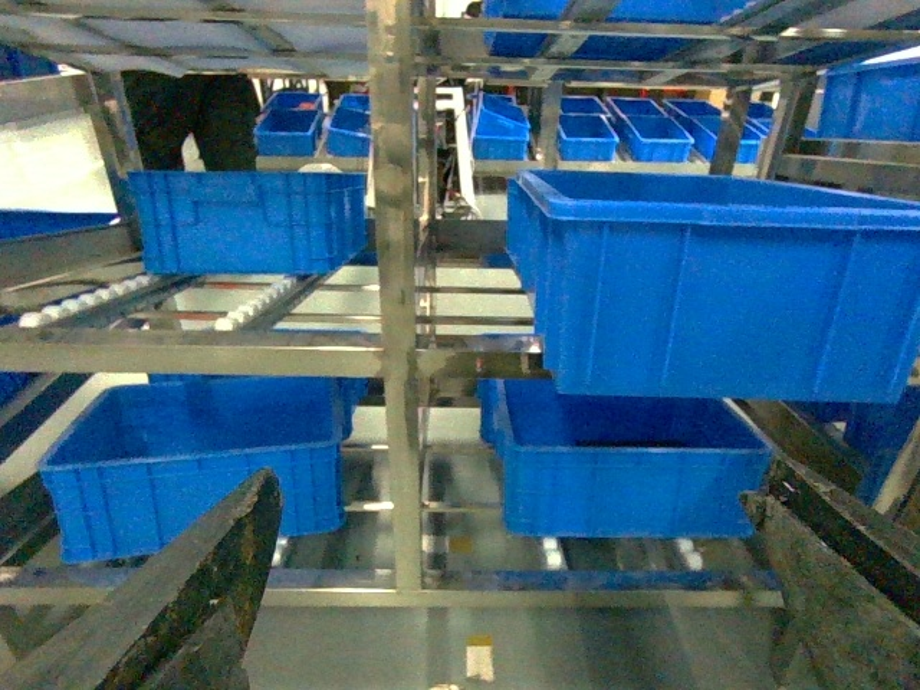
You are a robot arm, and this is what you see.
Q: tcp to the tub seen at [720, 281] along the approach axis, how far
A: 37.3 cm
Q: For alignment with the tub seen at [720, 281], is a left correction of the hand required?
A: no
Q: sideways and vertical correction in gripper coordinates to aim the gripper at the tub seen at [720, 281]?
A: 19.9 cm right; 12.1 cm down
